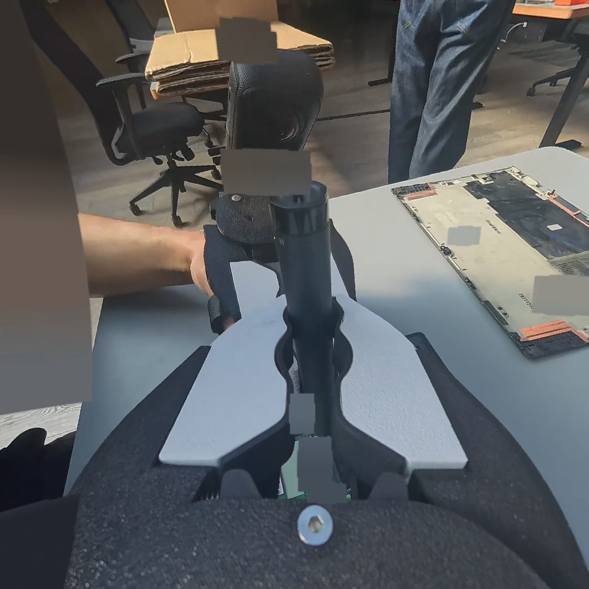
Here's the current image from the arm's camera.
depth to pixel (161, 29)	238 cm
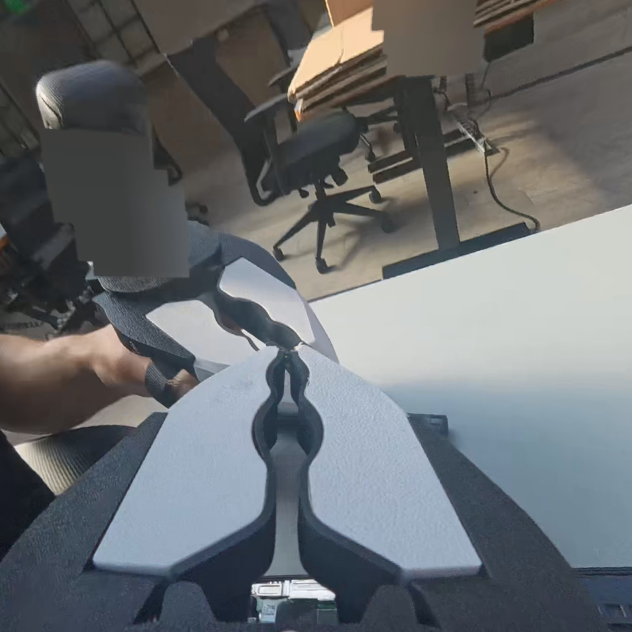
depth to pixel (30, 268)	218 cm
